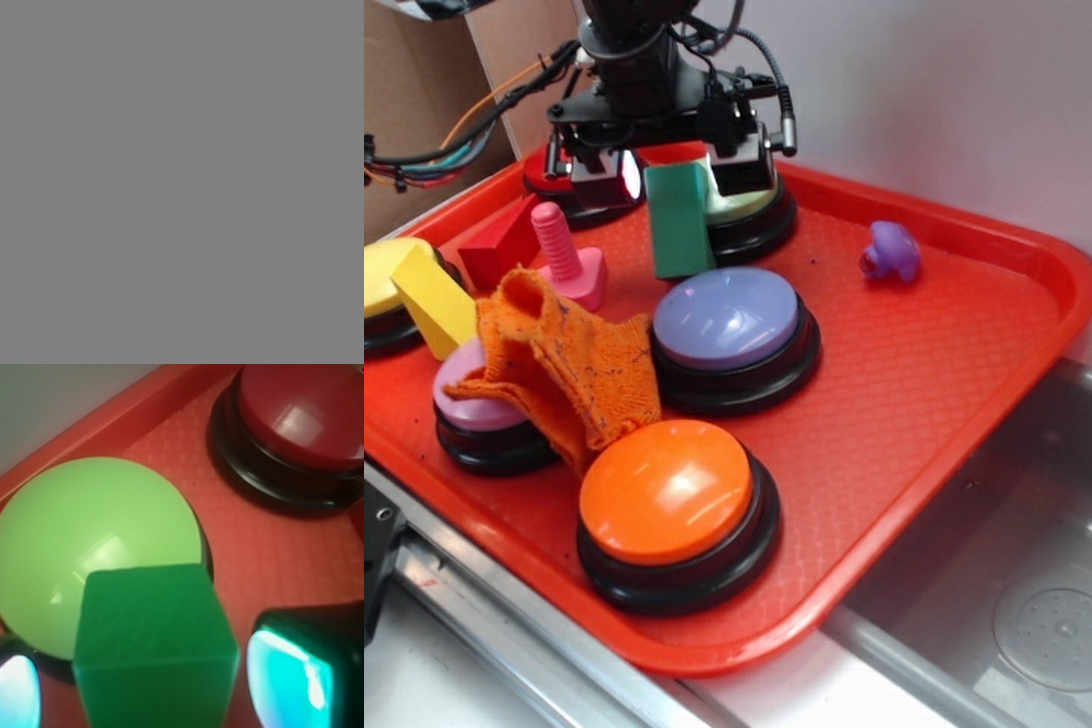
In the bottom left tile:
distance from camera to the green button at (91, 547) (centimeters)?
8.7 centimetres.

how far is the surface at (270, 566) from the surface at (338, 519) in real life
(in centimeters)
4.4 centimetres.

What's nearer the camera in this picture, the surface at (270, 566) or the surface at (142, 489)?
The surface at (142, 489).

